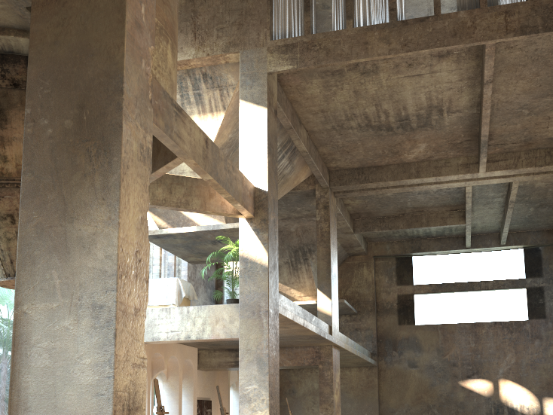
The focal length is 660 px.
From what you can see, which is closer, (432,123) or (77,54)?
(77,54)

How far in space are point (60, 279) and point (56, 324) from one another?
43 centimetres

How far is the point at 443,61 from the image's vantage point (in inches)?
591

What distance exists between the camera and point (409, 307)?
93.6 feet

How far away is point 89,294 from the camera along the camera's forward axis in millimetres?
6127

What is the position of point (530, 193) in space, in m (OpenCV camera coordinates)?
(8.87, -0.49, 23.25)

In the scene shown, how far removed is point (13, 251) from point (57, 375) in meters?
3.78

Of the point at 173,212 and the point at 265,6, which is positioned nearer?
the point at 265,6

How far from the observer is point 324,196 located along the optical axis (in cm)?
2099

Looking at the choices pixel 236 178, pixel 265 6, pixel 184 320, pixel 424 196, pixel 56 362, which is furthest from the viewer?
pixel 424 196

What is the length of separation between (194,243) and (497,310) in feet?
142

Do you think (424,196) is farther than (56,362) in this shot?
Yes

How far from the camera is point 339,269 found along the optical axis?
1165 inches

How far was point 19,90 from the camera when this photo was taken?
354 inches

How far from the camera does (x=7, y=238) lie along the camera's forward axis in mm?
9235

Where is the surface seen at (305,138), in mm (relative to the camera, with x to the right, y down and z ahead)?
(782, -1803, 18206)

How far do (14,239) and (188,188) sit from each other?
4.30 metres

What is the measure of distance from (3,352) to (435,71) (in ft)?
140

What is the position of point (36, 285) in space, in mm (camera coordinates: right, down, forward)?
(-2278, 745, 6310)

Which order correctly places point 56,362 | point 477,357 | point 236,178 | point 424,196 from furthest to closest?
point 477,357, point 424,196, point 236,178, point 56,362

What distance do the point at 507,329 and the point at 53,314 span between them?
24413 millimetres

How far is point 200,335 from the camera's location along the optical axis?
13409 millimetres

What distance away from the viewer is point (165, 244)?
56.4 ft
